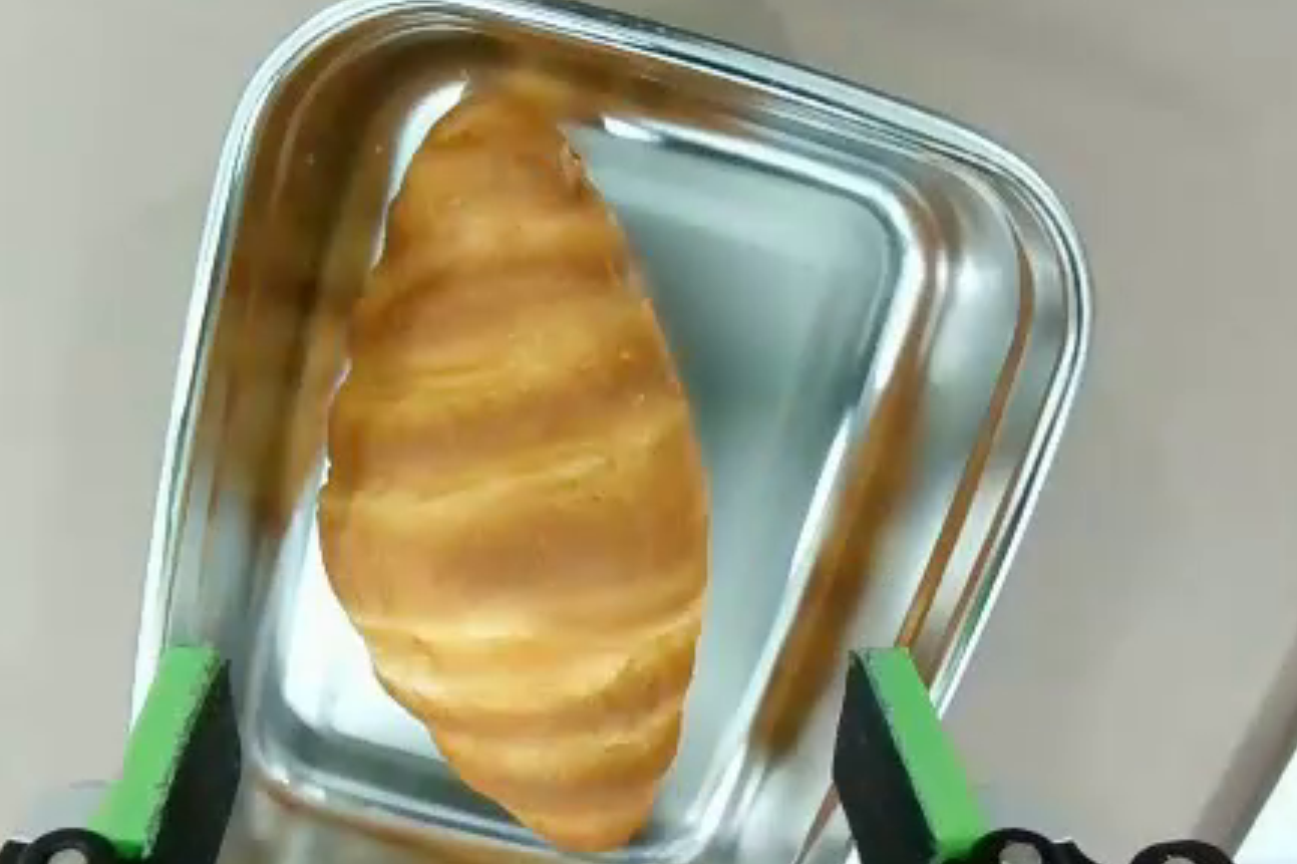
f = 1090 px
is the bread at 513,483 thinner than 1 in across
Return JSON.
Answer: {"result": false}
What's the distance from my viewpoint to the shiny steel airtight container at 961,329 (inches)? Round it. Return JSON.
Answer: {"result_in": 7}
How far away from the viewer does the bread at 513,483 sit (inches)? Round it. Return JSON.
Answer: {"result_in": 7}
